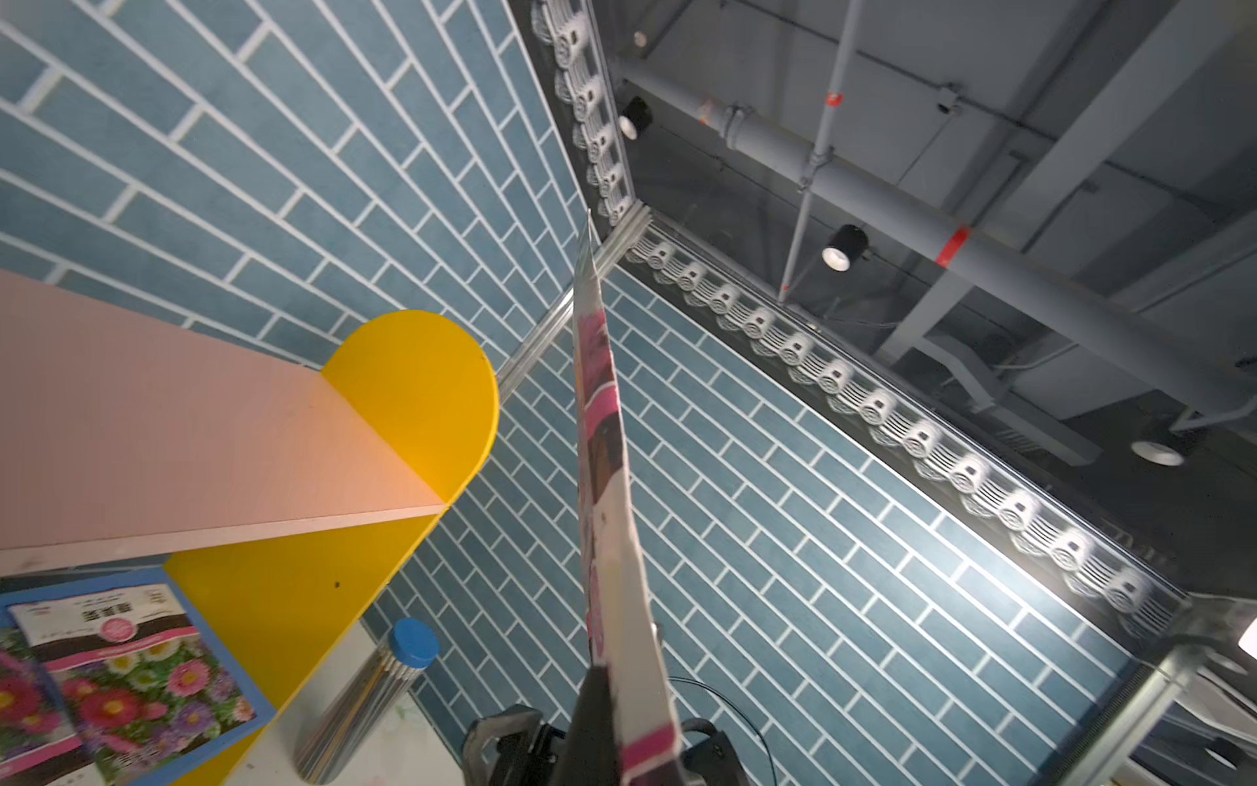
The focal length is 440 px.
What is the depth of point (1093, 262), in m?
2.201
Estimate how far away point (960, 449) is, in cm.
69.3
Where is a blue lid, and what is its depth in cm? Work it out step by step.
Position in the image: (412, 640)
Edges: (392, 628), (434, 659)
Size in the image = √((434 − 392)² + (659 − 628)²) = 52 px
Real size ≈ 6.6 cm
Depth = focal length × real size / size in the image = 440 × 6.6 / 52 = 55.8 cm
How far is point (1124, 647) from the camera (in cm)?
61.0
